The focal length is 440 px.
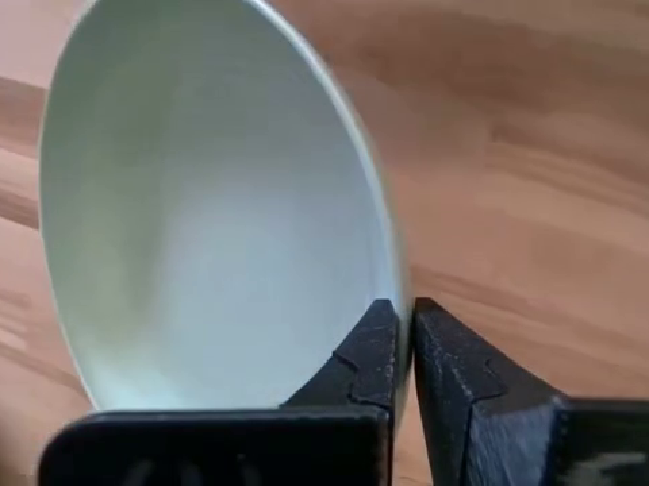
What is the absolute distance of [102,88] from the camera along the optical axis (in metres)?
0.17

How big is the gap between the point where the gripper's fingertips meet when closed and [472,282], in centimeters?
10.7

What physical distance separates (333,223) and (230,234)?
0.05 meters

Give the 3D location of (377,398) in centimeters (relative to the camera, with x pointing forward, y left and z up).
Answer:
(6.0, -0.7, -2.2)

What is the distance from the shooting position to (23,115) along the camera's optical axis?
288 mm

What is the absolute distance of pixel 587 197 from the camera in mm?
179

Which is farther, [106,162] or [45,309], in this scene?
[45,309]

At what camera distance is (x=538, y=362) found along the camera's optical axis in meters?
0.20

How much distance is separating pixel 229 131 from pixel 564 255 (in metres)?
0.15

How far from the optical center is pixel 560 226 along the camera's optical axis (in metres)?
0.18

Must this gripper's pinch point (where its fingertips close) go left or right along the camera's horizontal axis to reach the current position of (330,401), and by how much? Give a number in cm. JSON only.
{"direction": "left", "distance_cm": 1.9}

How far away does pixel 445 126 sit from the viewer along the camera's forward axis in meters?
0.20

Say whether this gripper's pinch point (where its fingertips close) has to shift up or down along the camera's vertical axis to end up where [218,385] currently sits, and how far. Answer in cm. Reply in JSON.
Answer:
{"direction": "down", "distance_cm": 3.5}

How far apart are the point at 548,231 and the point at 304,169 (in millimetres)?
119

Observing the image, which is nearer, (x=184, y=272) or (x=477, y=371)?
(x=477, y=371)

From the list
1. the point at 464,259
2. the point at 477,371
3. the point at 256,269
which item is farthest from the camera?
the point at 464,259

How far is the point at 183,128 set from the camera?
162 millimetres

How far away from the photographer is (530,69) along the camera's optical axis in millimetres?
181

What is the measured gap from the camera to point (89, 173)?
0.596 feet

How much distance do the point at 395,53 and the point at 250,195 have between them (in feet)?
0.34

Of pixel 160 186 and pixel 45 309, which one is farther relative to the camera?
pixel 45 309

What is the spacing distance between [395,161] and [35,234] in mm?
241

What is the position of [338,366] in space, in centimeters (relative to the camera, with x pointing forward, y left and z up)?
(7.0, -0.2, -2.0)

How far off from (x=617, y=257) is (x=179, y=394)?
19.1cm

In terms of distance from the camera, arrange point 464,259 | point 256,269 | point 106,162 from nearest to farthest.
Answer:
point 256,269, point 106,162, point 464,259

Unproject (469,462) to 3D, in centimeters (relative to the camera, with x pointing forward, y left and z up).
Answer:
(6.1, -2.1, -3.2)

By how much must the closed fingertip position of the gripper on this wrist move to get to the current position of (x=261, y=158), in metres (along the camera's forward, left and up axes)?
(0.037, 0.040, 0.046)
